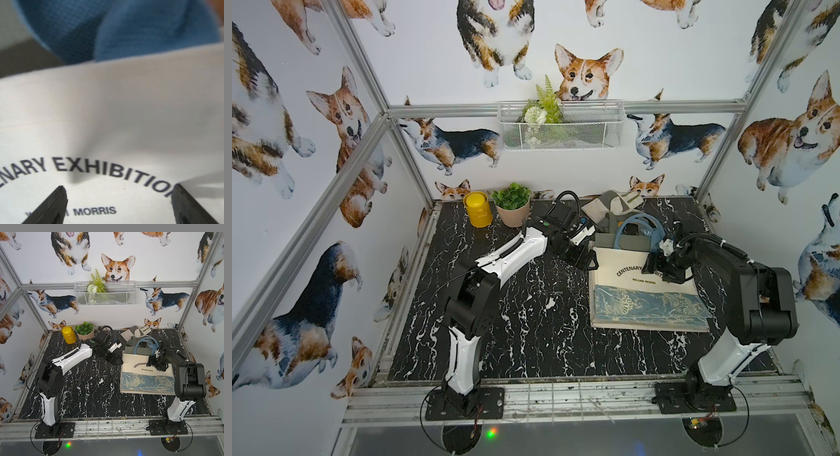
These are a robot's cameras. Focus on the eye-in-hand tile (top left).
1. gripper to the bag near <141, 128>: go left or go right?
Right
